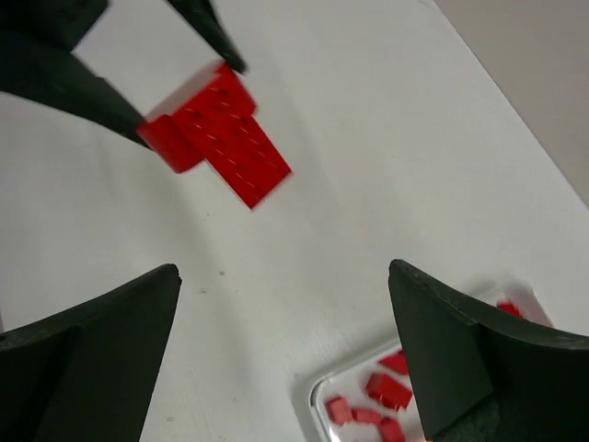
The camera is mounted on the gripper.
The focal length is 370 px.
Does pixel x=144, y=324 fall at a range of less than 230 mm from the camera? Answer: Yes
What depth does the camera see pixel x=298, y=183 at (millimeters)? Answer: I'd estimate 440 mm.
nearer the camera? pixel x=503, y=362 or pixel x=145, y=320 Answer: The closer one is pixel x=503, y=362.
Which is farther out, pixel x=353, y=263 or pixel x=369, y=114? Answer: I think pixel x=369, y=114.
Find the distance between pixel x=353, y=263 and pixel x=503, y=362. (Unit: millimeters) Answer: 344 mm
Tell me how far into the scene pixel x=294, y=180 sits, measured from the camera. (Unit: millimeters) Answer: The camera is 441 mm from pixel x=294, y=180.
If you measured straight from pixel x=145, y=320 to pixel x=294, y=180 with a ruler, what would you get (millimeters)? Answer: Approximately 338 mm.
